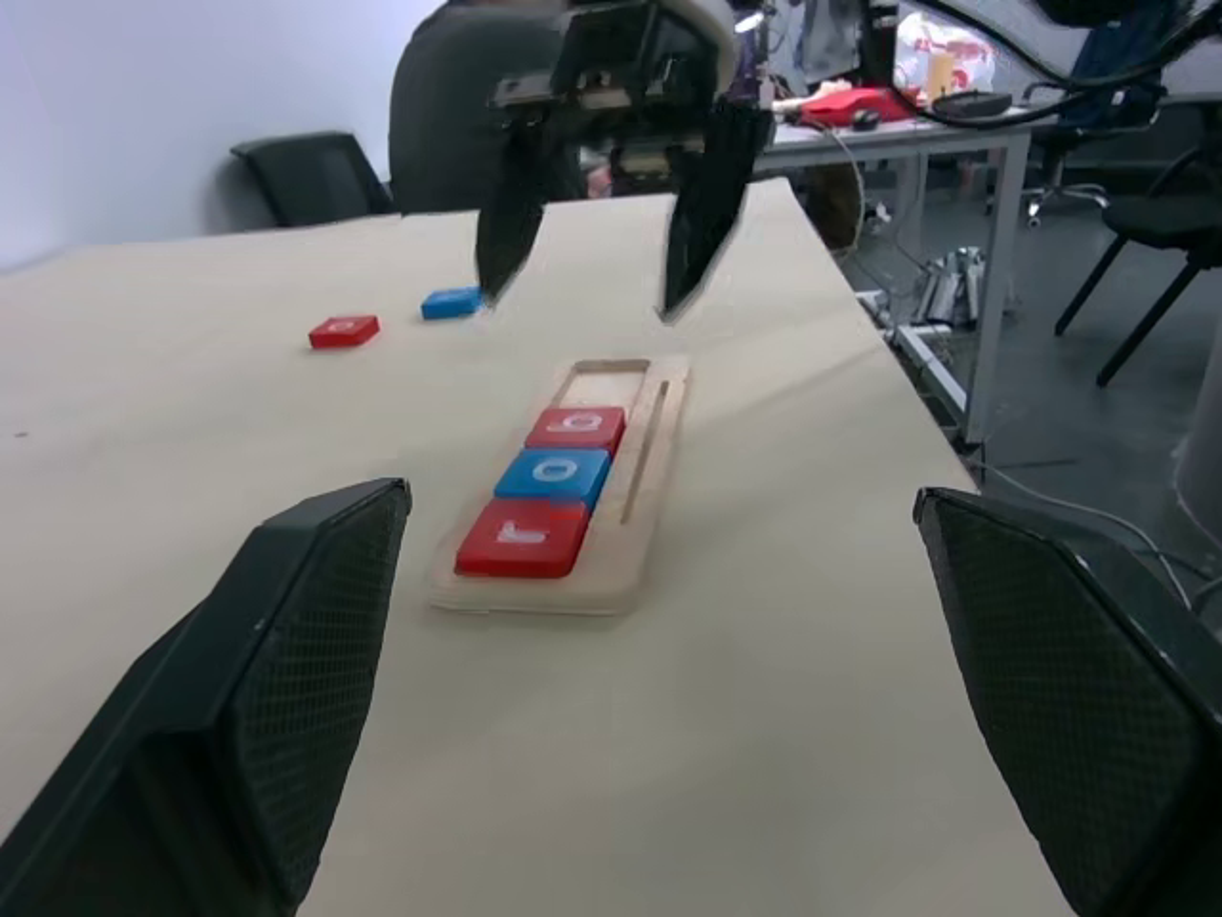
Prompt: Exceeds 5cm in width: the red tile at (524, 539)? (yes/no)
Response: No

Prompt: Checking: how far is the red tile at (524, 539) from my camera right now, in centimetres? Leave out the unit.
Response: 19.9

